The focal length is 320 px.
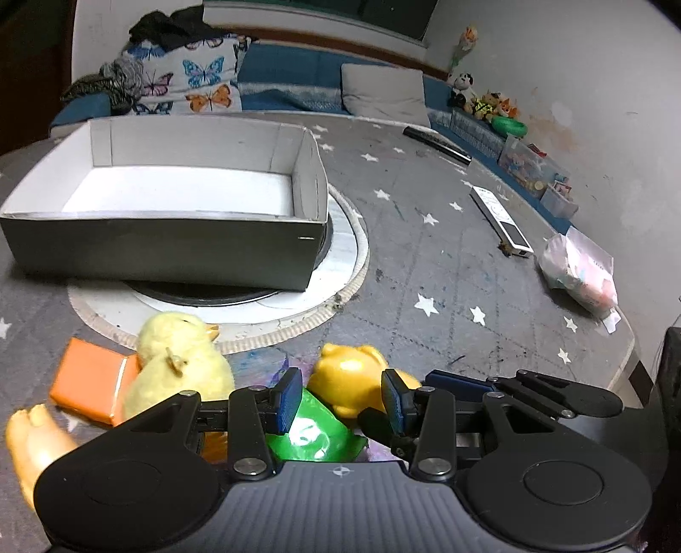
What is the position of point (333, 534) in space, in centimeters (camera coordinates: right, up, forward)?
(-0.2, -3.9, 4.2)

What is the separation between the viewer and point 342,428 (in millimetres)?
163

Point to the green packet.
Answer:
(315, 434)

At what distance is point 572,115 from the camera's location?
1387 millimetres

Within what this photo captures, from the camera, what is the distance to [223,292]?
235 millimetres

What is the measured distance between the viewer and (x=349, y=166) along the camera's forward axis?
1.402 feet

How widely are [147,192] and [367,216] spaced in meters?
0.25

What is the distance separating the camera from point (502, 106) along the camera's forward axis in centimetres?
179.9

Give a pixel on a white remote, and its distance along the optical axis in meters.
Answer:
(502, 221), 0.421 meters

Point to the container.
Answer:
(170, 238)

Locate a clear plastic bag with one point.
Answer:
[581,272]

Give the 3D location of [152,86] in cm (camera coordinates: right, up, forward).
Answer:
(-88.1, 98.9, 101.5)

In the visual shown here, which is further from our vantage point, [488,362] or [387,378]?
[488,362]

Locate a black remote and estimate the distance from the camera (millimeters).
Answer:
[439, 145], 608 millimeters

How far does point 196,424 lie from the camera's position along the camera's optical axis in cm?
8.3

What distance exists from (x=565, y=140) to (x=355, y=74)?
1.43m

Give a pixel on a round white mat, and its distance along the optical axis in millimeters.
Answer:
(349, 272), 285 millimeters

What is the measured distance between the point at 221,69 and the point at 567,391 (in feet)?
5.58

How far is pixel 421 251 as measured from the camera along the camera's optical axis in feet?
1.09

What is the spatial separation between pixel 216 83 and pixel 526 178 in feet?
5.94

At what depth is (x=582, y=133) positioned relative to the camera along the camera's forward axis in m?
1.37

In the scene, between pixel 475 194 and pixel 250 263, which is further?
pixel 475 194

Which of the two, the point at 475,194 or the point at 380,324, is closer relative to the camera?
the point at 380,324
